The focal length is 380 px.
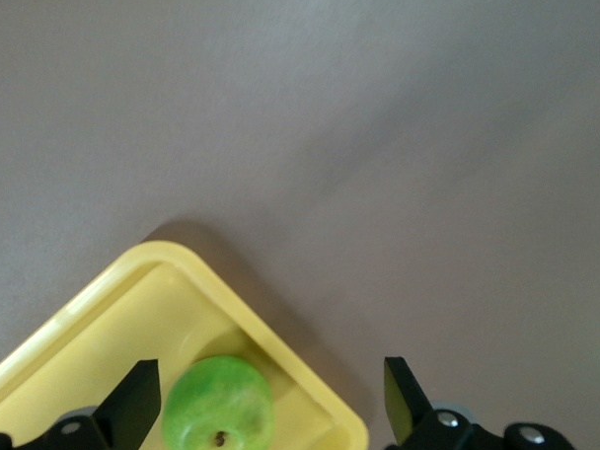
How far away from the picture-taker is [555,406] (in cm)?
38.1

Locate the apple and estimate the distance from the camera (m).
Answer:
(219,411), 0.251 m

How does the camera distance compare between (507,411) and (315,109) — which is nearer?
(315,109)

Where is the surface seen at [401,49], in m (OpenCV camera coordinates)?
(0.076, -0.131, 0.285)

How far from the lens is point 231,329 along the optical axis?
0.309 m

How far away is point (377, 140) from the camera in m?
0.297

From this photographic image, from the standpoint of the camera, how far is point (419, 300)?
333 mm

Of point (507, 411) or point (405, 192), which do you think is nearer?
point (405, 192)

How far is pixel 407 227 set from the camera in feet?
1.037

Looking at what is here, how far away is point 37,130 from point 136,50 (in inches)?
3.48

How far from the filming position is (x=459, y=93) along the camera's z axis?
298 mm

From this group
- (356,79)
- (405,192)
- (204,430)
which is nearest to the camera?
(204,430)

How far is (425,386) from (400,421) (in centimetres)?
25.7

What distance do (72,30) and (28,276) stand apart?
179 mm

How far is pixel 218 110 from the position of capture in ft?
0.906

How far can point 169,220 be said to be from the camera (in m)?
0.287

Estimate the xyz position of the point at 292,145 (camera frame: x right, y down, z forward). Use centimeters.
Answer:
(-0.6, -6.0, 28.9)

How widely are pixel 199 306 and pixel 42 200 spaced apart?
0.450ft
